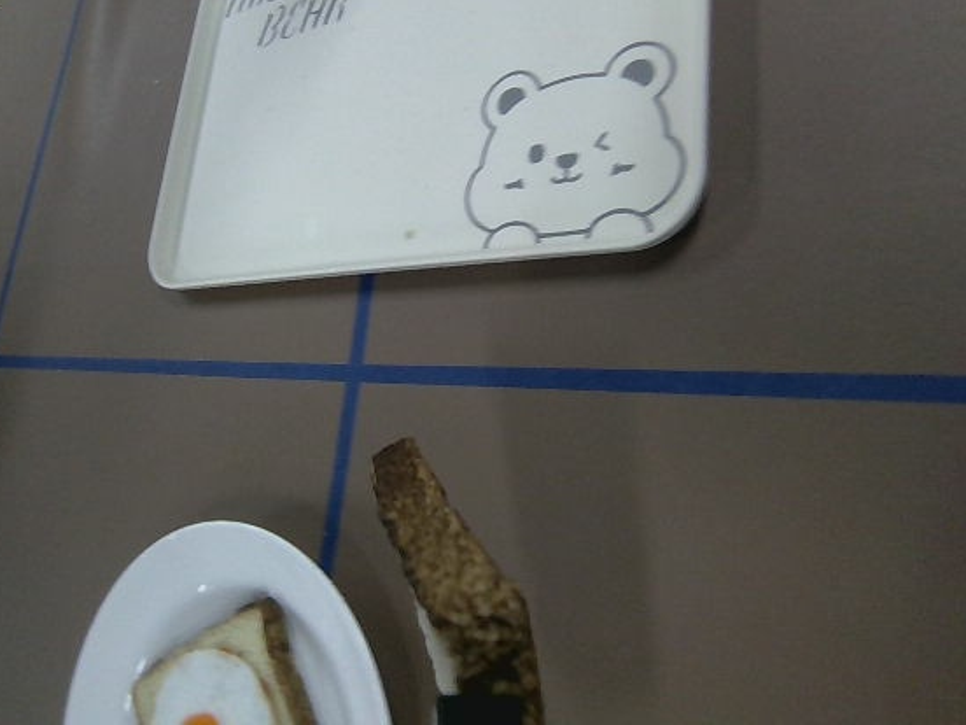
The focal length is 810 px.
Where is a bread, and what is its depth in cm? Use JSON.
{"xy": [475, 610], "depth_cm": 15.4}
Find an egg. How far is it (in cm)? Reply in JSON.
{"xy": [210, 689], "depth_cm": 37.2}
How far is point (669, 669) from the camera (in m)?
0.308
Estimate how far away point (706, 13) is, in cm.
36.4
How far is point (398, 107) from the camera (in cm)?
45.5
